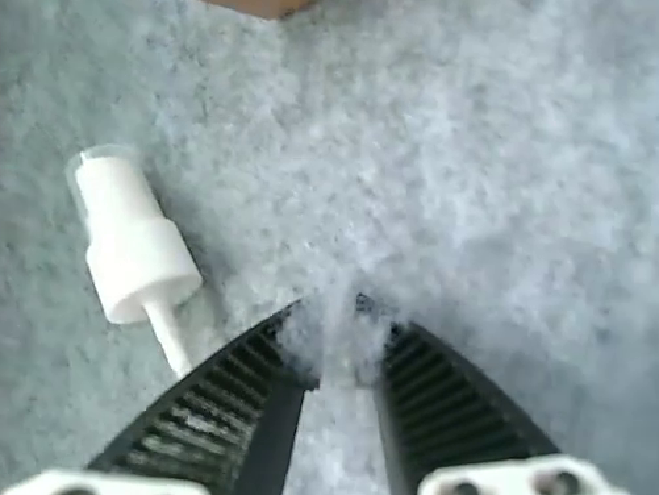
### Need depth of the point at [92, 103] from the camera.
6.7 in.

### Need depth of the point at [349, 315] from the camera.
4.7 in.

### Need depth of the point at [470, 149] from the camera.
4.4 in.

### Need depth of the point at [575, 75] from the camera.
3.9 in.

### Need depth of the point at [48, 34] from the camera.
7.0 in.

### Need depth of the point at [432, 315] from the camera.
4.6 in.

